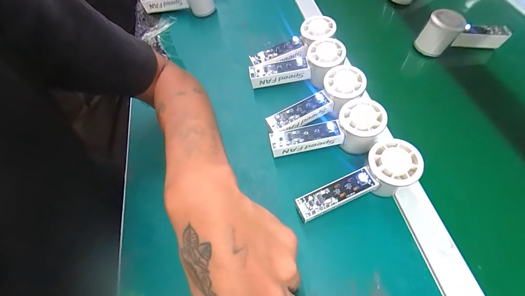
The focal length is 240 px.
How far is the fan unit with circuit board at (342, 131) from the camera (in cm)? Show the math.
Endpoints: (273, 156), (386, 111)
True size: about 16.7 cm
Size in the image = sqrt((386 - 273)^2 + (156 - 111)^2) = 122 px
Depth = focal length * true size / size in the image = 240 * 16.7 / 122 = 32.9 cm
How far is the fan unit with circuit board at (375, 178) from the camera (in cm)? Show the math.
Endpoints: (301, 219), (419, 151)
True size: about 16.7 cm
Size in the image = sqrt((419 - 301)^2 + (219 - 151)^2) = 136 px
Depth = focal length * true size / size in the image = 240 * 16.7 / 136 = 29.5 cm
